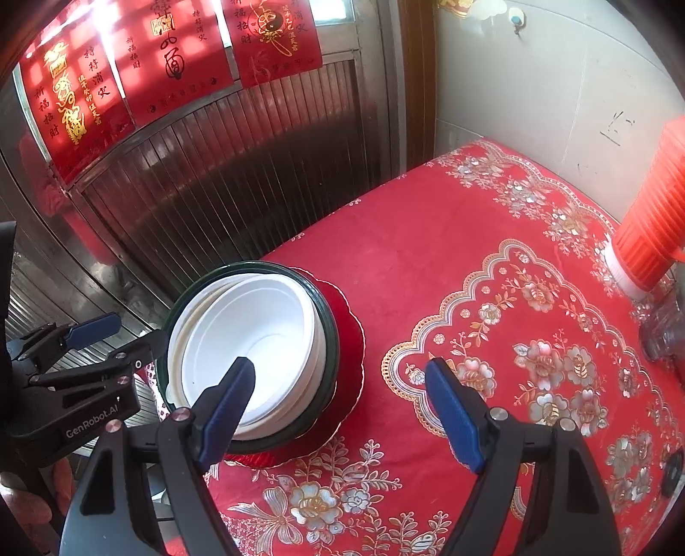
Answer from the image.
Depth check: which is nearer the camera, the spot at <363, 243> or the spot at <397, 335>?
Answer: the spot at <397, 335>
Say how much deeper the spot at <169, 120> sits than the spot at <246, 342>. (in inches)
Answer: around 2.3 in
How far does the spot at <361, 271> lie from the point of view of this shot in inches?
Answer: around 12.3 in
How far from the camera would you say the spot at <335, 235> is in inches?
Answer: around 13.8 in
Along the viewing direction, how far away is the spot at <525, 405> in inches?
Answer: around 7.6 in
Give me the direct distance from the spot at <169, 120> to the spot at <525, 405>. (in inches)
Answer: around 23.7 in
